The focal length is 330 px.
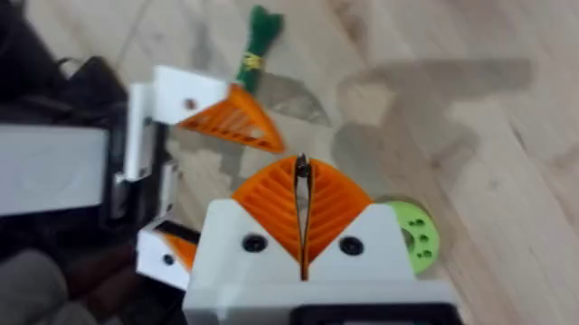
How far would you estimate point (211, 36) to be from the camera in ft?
1.35

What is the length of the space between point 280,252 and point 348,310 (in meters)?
0.03

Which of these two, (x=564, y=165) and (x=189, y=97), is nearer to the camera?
(x=189, y=97)

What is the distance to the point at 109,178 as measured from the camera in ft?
0.79

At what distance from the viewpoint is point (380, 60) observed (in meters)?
0.37

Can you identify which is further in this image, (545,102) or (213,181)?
(213,181)

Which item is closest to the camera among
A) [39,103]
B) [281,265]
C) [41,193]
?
[281,265]

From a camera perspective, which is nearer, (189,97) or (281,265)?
(281,265)

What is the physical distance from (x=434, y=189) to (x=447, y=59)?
14.4cm

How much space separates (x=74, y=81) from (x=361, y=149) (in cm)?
40.1

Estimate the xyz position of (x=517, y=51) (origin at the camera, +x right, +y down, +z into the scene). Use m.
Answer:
(0.225, -0.108, 0.332)

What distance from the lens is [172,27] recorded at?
16.64 inches

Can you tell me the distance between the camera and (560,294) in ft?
1.20

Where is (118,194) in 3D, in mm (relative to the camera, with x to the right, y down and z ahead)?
(-130, 27, 245)

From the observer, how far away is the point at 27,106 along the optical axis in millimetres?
256

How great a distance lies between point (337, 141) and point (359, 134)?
27mm

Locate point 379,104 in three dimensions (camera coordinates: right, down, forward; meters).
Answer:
(0.098, -0.061, 0.377)

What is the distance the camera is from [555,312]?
1.220ft

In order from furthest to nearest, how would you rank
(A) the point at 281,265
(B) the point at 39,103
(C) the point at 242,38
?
(C) the point at 242,38, (B) the point at 39,103, (A) the point at 281,265

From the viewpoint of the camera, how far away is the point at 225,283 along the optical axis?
102 mm

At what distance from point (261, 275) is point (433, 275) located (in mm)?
362

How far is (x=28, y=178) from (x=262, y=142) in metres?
0.15

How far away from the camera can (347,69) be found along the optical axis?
0.38 metres
